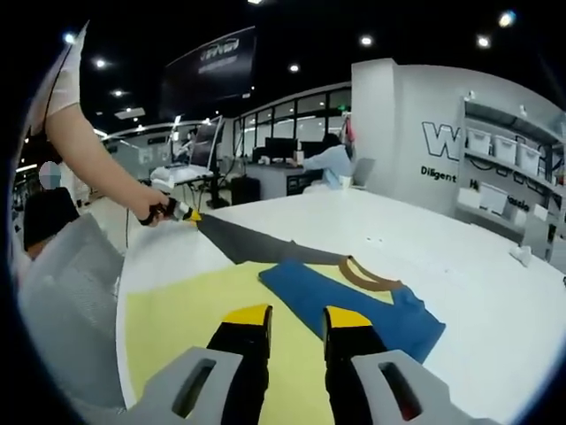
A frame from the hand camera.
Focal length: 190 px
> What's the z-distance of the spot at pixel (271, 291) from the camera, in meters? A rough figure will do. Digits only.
0.3
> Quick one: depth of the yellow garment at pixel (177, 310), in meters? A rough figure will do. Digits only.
0.2
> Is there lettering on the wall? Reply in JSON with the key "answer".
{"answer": "yes"}
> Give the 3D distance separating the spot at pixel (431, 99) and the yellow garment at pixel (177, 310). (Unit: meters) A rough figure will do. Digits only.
3.0
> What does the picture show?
A fisheye view of a gripper over a yellow, blue and dark grey garment on a white table, with another gripper held at the left and an office behind.
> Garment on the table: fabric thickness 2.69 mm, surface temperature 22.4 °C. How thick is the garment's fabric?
The garment's fabric is 2.69 mm thick.
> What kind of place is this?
It looks like an office or workshop with a large white table.
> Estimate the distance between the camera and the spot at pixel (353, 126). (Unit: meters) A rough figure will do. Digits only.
2.5
